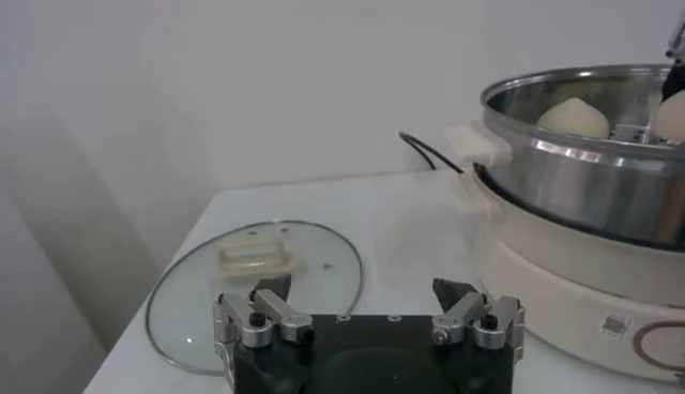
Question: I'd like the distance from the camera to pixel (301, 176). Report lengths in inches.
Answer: About 29.0 in from the camera.

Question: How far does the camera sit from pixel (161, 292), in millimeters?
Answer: 475 mm from the camera.

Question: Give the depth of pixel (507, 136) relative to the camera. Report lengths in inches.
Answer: Somewhere near 12.0 in.

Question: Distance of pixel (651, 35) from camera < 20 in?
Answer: no

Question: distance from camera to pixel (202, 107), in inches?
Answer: Depth: 26.3 in.

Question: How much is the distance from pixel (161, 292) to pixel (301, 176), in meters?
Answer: Around 0.351 m, point to point.

